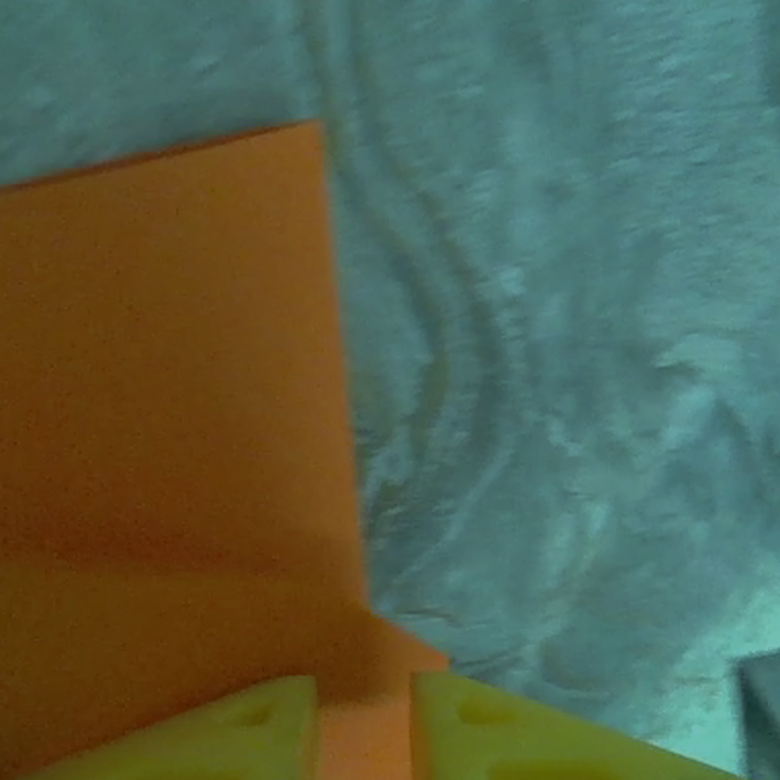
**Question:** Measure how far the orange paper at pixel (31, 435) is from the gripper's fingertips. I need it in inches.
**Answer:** ~1.9 in

